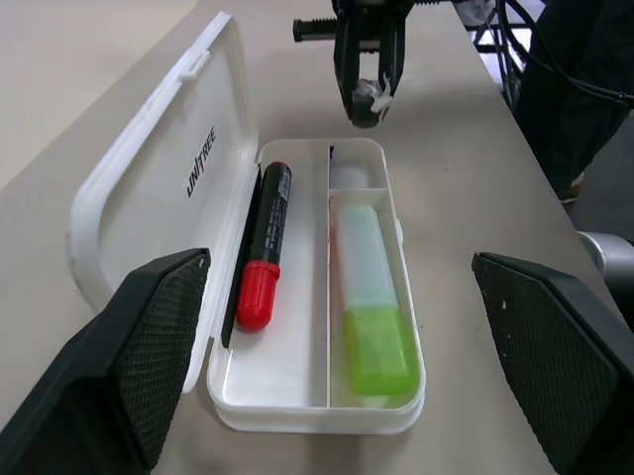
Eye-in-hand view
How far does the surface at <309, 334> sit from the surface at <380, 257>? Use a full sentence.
In the real scene, the surface at <380, 257> and the surface at <309, 334> are separated by 2.3 inches, point to point.
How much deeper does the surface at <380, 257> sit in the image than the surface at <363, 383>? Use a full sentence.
Measured from the camera, the surface at <380, 257> sits behind the surface at <363, 383> by 2.1 inches.
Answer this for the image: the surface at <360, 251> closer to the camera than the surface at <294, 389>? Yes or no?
no
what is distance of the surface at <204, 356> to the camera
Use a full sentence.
Along the camera's viewing axis, the surface at <204, 356> is 7.0 inches out.
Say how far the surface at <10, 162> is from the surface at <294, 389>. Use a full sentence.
The distance from the surface at <10, 162> to the surface at <294, 389> is 11.5 inches.
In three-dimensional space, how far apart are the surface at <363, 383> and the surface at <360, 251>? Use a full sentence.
A straight line from the surface at <363, 383> to the surface at <360, 251> would be 3.0 inches long.
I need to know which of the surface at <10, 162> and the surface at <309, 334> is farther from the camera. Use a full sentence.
When the surface at <10, 162> and the surface at <309, 334> are compared by camera distance, the farther is the surface at <10, 162>.
